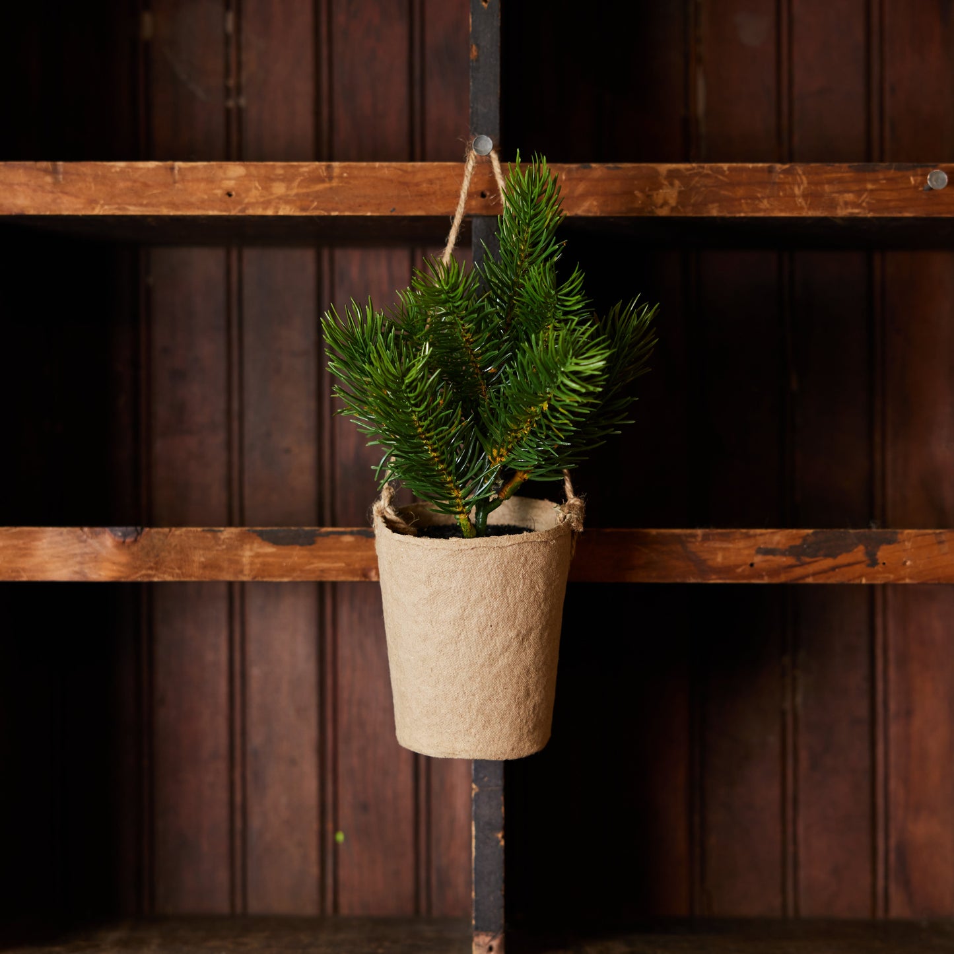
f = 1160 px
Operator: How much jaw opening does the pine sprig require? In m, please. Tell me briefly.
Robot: Looks like 0.096 m.
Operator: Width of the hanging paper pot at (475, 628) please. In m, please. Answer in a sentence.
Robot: My estimate is 0.062 m.
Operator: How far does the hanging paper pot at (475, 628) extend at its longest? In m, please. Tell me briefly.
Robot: Around 0.090 m, longest side.
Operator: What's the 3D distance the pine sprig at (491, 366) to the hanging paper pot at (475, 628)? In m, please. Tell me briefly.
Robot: Somewhere around 0.093 m.
